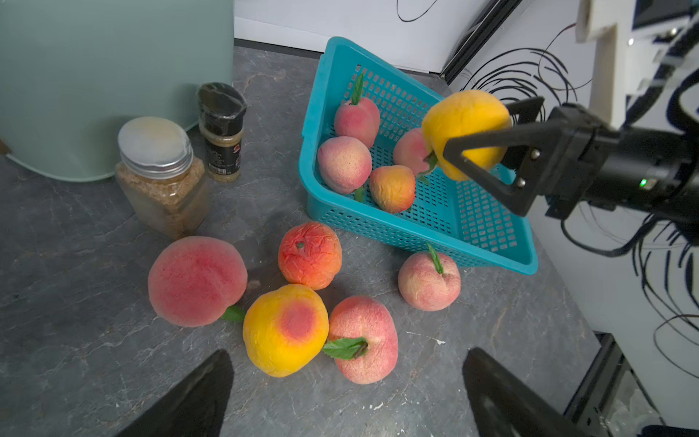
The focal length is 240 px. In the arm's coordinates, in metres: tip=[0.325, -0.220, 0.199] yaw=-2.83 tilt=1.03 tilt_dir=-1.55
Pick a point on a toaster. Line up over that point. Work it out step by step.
Toaster: pixel (114, 76)
Going straight down, the gripper lands at: (276, 360)
Offset right in the image ≈ -0.157 m
Offset up in the image ≈ 0.180 m
Image right, in the arm's axes = (cos(yaw), sin(yaw)) = (cos(-2.83), sin(-2.83)) = (-0.952, -0.307)
Image up, in the arm's axes = (-sin(yaw), cos(yaw)) = (0.307, -0.952)
Move = offset right * image right + offset up * image up = -0.157 * (-0.952, -0.307) + 0.180 * (0.307, -0.952) = (0.205, -0.123) m
Goal = tip + move = (0.325, -0.220) + (0.205, -0.123) = (0.530, -0.343) m
Length of the move = sqrt(0.205^2 + (-0.123)^2) = 0.239 m
Already lined up (within 0.02 m)? 0.239 >= 0.02, so no
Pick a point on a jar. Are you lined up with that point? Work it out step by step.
Jar: pixel (158, 170)
Going straight down, the gripper lands at: (276, 360)
Offset right in the image ≈ -0.107 m
Offset up in the image ≈ 0.110 m
Image right, in the arm's axes = (cos(yaw), sin(yaw)) = (cos(-2.83), sin(-2.83)) = (-0.952, -0.307)
Image up, in the arm's axes = (-sin(yaw), cos(yaw)) = (0.307, -0.952)
Move = offset right * image right + offset up * image up = -0.107 * (-0.952, -0.307) + 0.110 * (0.307, -0.952) = (0.136, -0.072) m
Goal = tip + move = (0.325, -0.220) + (0.136, -0.072) = (0.461, -0.292) m
Length of the move = sqrt(0.136^2 + (-0.072)^2) = 0.154 m
Lined up (within 0.02 m)? 0.154 >= 0.02, so no
